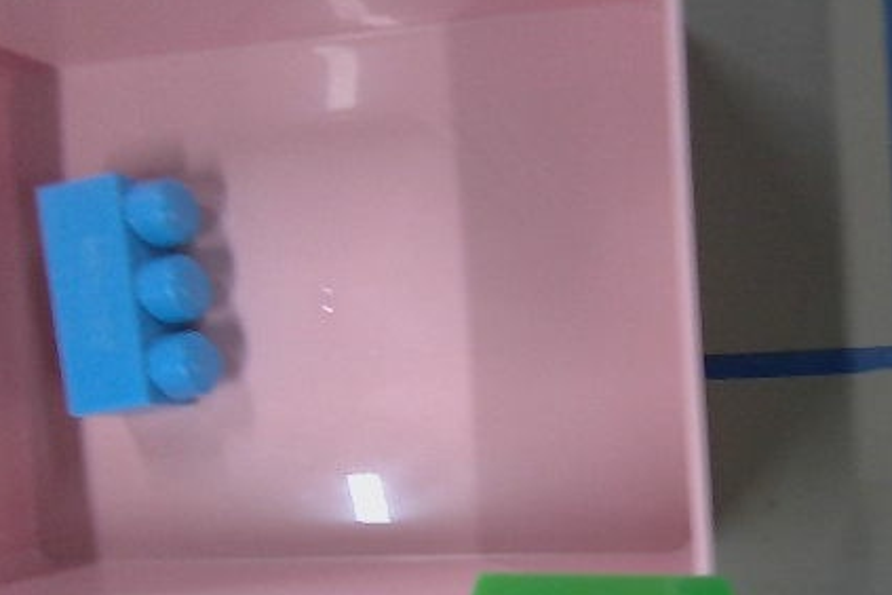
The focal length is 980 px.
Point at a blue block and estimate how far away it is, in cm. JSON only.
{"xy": [127, 296], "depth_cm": 37.8}
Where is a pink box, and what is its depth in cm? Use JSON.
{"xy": [427, 133], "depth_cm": 39.1}
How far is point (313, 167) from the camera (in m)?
0.399
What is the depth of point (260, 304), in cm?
40.5
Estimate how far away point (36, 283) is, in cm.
41.2
